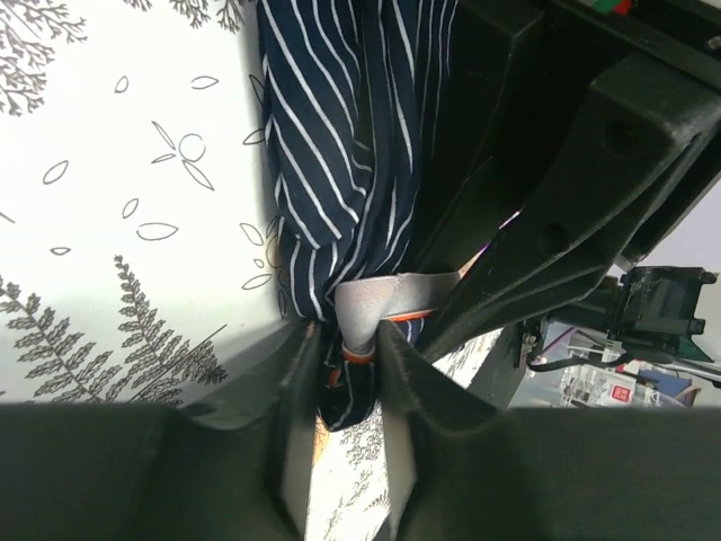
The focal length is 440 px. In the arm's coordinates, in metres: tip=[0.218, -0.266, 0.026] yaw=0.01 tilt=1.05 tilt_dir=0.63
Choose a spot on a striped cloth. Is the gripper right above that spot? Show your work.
Striped cloth: pixel (356, 68)
Spot straight below the gripper: (317, 317)
Offset right in the picture ~ 0.001 m
Offset up in the picture ~ 0.080 m
Picture right, in the arm's axes = (cos(yaw), sin(yaw)) = (cos(0.01), sin(0.01)) = (1.000, 0.010)
Picture up, in the arm's axes = (-sin(yaw), cos(yaw)) = (-0.010, 1.000)
Move = offset right * picture right + offset up * picture up = 0.001 * (1.000, 0.010) + 0.080 * (-0.010, 1.000) = (0.000, 0.080) m
Target = tip + move = (0.218, -0.266) + (0.000, 0.080) = (0.218, -0.186) m
Length of the move = sqrt(0.000**2 + 0.080**2) = 0.080 m
Lined up (within 0.02 m)? 0.080 >= 0.02, so no
